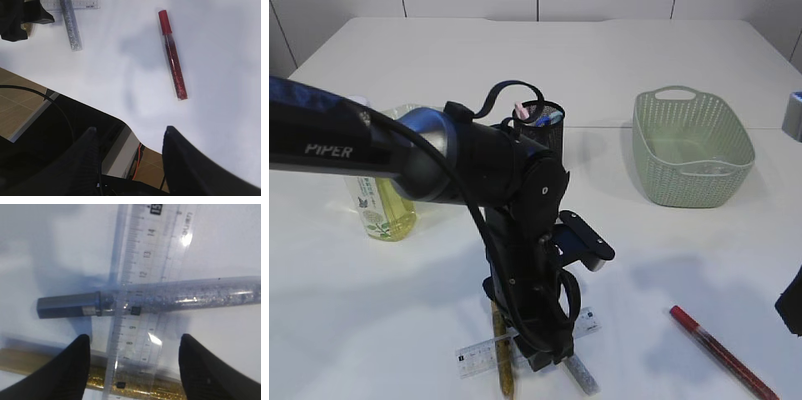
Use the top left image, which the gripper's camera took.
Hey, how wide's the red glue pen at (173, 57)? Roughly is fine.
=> Approximately 15 millimetres
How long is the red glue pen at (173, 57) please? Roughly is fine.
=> Approximately 129 millimetres
